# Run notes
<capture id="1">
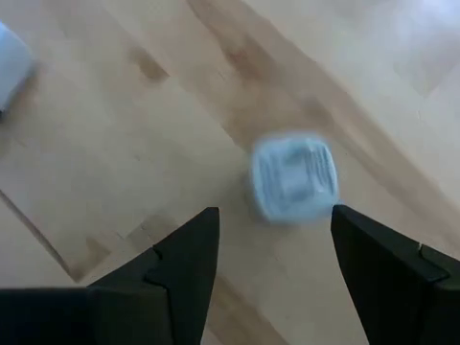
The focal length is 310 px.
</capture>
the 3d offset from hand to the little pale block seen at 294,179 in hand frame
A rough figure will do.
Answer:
It's 5 mm right, 12 mm up and 13 mm forward.
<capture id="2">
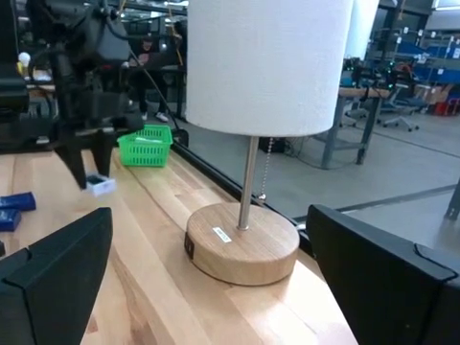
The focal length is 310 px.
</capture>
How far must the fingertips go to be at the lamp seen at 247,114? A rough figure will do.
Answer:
It's 180 mm.
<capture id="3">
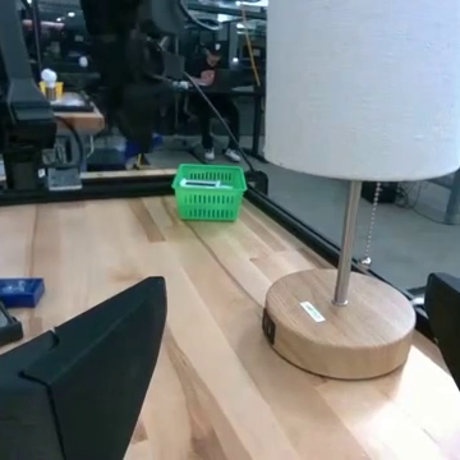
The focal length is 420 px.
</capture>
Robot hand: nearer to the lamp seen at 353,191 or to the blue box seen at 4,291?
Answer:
The lamp is closer.
